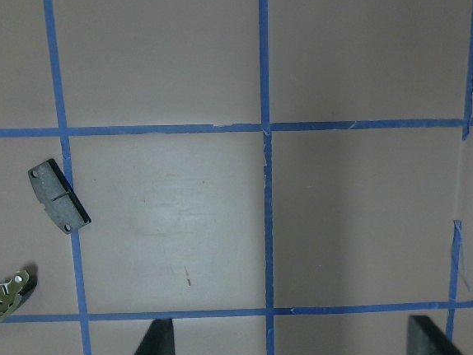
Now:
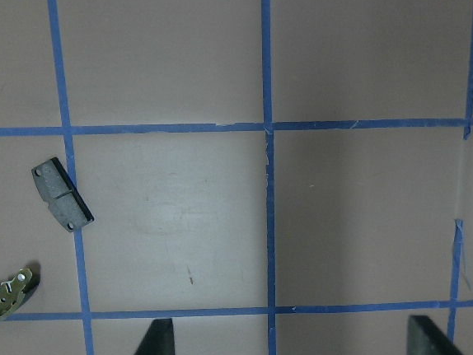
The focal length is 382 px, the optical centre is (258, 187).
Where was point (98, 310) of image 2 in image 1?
[96, 312]
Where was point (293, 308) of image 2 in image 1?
[292, 309]
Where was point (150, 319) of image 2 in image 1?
[149, 320]
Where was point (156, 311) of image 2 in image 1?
[154, 313]
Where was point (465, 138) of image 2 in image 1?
[464, 139]
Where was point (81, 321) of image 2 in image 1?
[78, 323]
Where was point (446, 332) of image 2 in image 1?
[445, 333]
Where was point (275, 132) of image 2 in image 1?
[273, 133]
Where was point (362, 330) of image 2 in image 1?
[360, 331]
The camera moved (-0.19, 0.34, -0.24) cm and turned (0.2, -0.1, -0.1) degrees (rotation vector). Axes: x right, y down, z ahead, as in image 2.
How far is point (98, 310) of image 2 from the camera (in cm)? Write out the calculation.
Same point in image 1: (96, 312)
Lens distortion: small
Without the rotation = (96, 312) rotated by (-0.2, 0.1, 0.1) degrees = (96, 313)
Parallax in y = 313 - 310 = 3 px, too small to triangulate
Depth ≈ 49.8 cm
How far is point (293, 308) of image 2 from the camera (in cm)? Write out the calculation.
Same point in image 1: (292, 309)
Lens distortion: small
Without the rotation = (292, 309) rotated by (-0.2, 0.1, 0.1) degrees = (292, 311)
Parallax in y = 311 - 308 = 3 px, too small to triangulate
Depth ≈ 50.4 cm
